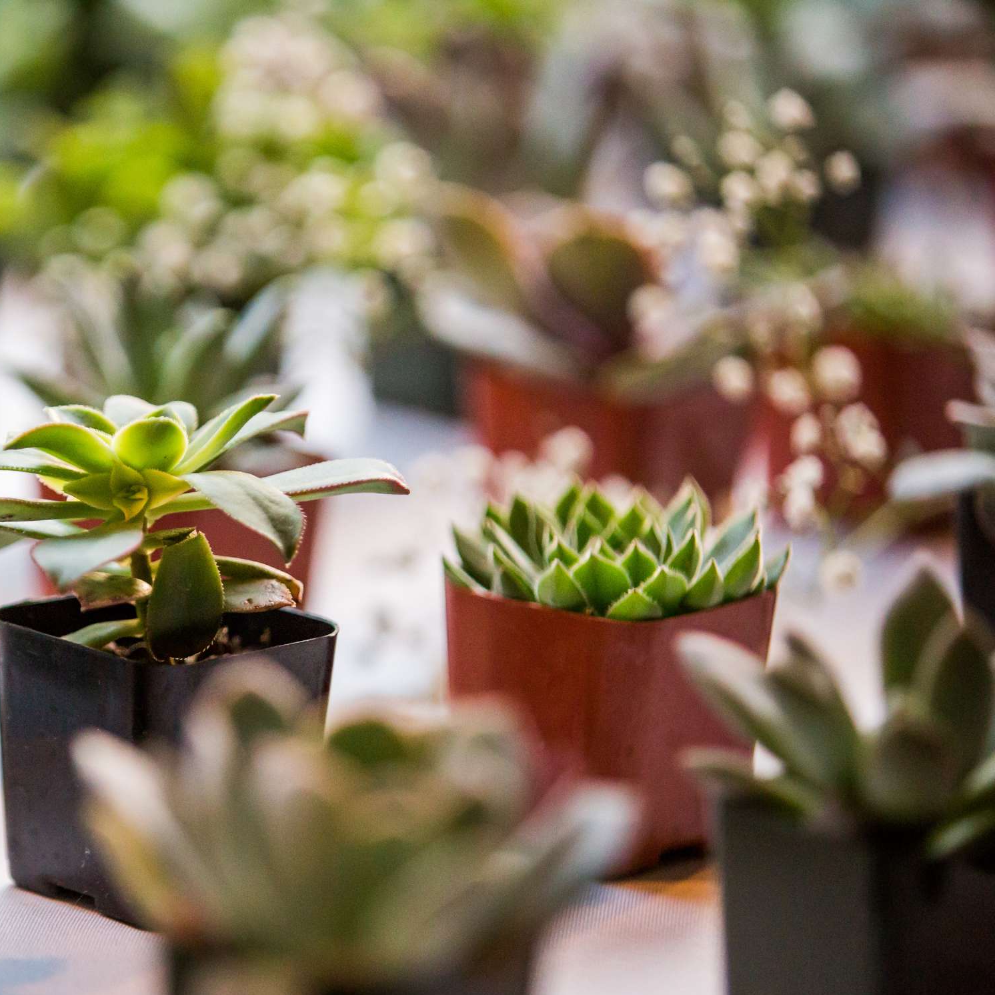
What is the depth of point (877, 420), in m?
1.08
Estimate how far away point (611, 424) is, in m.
1.06
